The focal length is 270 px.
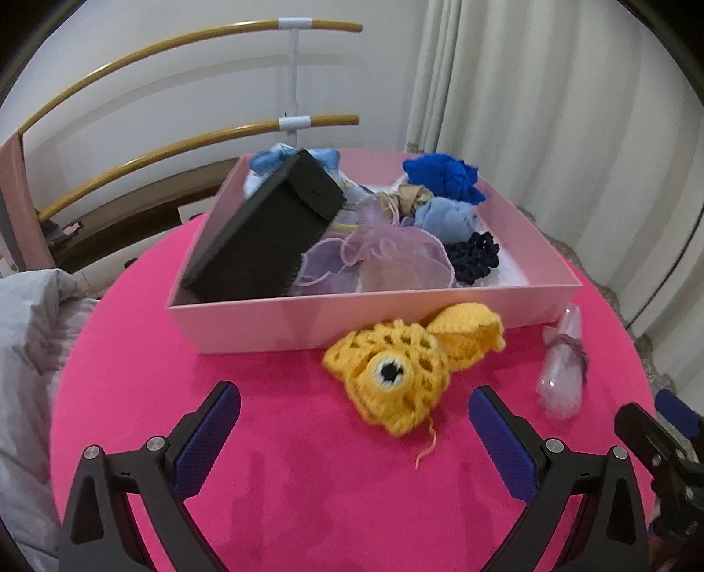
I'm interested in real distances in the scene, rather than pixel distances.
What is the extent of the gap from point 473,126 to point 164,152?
4.300 ft

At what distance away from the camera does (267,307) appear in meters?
0.151

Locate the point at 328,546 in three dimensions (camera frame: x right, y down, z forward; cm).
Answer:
(-1.3, 12.8, 10.9)

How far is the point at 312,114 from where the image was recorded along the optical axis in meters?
1.236

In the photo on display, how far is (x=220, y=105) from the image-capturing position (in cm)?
97.4

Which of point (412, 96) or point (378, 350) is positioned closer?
point (378, 350)

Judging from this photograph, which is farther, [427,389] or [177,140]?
[177,140]

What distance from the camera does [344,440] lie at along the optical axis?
15.2cm

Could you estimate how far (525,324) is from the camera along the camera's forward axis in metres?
0.213

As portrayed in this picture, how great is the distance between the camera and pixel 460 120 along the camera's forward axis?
105.7cm

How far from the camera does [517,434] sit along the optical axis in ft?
0.236

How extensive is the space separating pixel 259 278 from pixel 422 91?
63.16 inches

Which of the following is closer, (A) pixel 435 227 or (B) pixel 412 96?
(A) pixel 435 227

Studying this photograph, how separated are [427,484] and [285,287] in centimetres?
15.1

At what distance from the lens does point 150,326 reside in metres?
0.190

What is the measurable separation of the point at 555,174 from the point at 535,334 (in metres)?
0.950

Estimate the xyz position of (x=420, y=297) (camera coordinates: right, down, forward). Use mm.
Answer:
(40, -6, 162)

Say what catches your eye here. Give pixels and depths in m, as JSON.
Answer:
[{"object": "pink box", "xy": [352, 317], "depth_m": 0.167}, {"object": "pink table", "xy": [308, 484], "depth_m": 0.132}]
